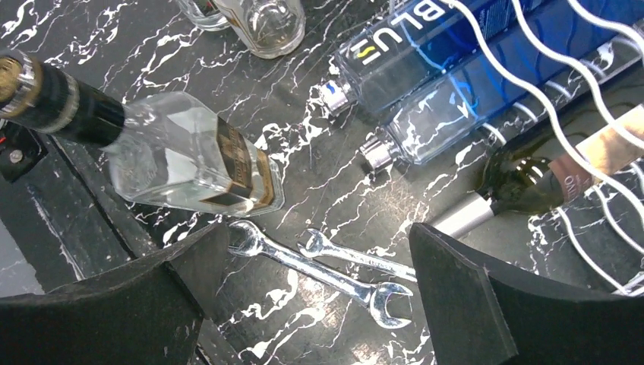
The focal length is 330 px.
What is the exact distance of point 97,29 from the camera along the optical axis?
0.490 metres

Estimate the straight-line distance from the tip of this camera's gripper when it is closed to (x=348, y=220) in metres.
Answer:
0.229

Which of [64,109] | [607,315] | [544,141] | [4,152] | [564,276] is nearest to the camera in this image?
[607,315]

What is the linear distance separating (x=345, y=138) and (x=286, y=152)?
7.4 centimetres

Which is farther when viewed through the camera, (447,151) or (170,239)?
(170,239)

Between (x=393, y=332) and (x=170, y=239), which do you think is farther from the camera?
(x=170, y=239)

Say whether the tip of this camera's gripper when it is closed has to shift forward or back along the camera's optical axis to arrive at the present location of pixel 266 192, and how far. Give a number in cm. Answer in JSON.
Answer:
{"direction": "forward", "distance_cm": 17.5}

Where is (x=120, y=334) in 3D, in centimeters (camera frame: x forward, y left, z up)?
(7.0, 4.4, -3.2)

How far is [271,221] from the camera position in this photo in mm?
391

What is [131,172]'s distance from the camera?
201mm

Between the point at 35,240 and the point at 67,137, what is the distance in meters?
0.410

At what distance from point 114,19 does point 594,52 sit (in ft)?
2.073

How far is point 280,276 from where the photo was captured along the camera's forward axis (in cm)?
37.9

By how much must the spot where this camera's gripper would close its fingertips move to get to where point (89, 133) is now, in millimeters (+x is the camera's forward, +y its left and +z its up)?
(9, 111, 44)

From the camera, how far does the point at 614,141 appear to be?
266mm

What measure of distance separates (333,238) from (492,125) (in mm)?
219

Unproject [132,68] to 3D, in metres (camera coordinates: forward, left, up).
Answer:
(0.466, 0.272, 0.168)

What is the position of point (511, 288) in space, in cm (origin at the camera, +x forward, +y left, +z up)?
(7.3, -4.2, -2.3)

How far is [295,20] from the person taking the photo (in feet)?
1.267

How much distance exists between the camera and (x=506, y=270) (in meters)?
0.088

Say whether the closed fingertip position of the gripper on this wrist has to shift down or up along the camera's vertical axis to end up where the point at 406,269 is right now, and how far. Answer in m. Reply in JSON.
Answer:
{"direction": "down", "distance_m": 0.071}

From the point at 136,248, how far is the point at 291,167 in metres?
0.231

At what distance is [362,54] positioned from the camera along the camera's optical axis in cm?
32.6

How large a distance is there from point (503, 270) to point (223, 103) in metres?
0.408

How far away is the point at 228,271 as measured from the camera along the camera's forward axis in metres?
0.391

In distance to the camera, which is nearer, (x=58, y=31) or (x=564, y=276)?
(x=564, y=276)

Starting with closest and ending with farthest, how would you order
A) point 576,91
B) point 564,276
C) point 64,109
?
point 64,109
point 564,276
point 576,91
